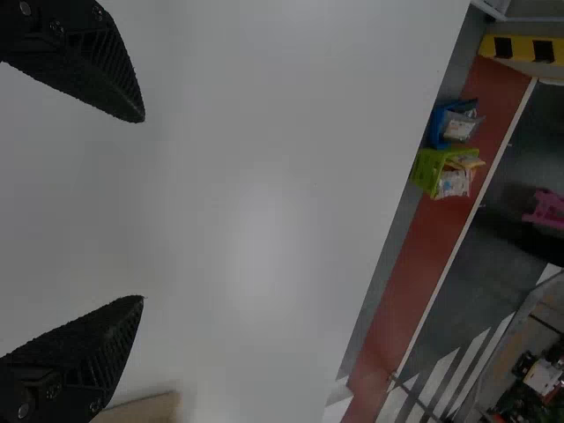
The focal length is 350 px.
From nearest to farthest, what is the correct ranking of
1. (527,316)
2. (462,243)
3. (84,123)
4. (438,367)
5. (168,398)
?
(84,123)
(168,398)
(462,243)
(438,367)
(527,316)

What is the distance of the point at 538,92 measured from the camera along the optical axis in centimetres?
255.7

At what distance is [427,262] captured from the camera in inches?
108.38

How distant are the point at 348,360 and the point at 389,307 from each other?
0.531m

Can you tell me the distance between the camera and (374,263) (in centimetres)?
54.2

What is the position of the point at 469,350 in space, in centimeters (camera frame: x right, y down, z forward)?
(269.3, 204.1, 491.6)

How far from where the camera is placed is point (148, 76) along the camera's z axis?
246 mm

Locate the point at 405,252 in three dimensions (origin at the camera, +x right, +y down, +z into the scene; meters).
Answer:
(0.885, 0.316, 2.458)

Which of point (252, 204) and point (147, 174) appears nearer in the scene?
point (147, 174)

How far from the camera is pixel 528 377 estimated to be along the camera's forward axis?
24.340 ft

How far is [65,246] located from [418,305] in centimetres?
320.0

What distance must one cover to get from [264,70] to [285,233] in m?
0.180

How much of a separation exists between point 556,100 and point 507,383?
8.030 meters

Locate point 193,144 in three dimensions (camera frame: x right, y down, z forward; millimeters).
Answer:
(-73, -53, 288)

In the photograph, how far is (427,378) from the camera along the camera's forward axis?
4.317 m

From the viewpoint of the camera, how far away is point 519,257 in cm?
430.5

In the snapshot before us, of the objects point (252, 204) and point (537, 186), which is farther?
point (537, 186)

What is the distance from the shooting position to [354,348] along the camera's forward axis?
2.689 metres

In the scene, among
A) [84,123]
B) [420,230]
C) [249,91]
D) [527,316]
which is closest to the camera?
[84,123]

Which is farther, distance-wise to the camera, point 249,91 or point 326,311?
point 326,311

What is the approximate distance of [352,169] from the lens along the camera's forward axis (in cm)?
41.7

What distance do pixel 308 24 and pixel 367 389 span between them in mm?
3551

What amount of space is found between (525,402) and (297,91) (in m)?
11.538
